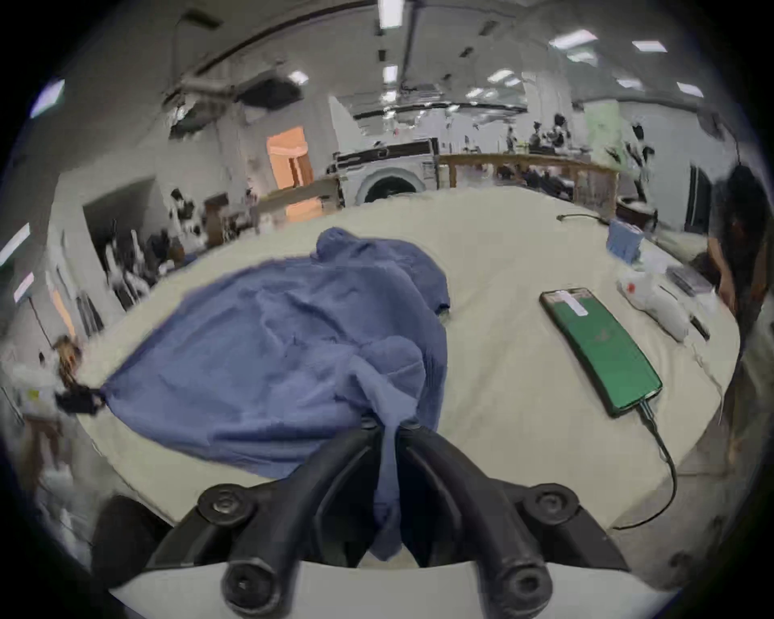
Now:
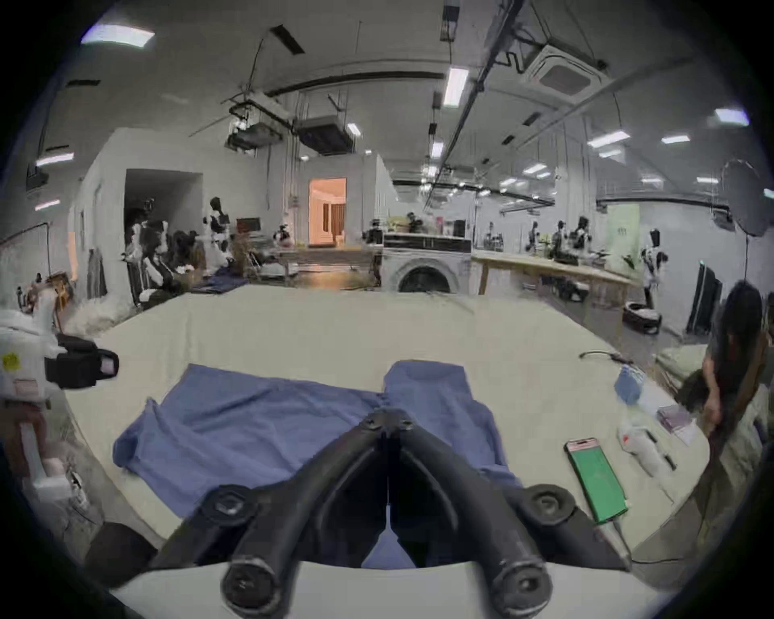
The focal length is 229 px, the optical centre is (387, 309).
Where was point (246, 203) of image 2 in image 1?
[207, 183]
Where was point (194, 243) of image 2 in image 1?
[169, 241]
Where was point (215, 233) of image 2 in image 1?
[184, 221]
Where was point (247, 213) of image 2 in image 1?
[211, 193]
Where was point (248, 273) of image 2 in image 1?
hidden
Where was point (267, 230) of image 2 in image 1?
[236, 201]
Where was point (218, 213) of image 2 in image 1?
[181, 202]
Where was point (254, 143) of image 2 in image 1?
[198, 124]
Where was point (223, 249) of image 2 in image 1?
[197, 235]
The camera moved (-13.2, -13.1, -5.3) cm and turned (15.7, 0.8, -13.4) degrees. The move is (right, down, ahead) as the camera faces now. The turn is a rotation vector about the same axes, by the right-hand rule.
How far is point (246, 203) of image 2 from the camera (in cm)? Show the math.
Same point in image 1: (207, 183)
Lens distortion: too large to triangulate
Depth by eye ≈ 467.0 cm
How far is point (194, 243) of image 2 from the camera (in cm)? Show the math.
Same point in image 1: (169, 241)
Lens distortion: too large to triangulate
Depth by eye ≈ 325.3 cm
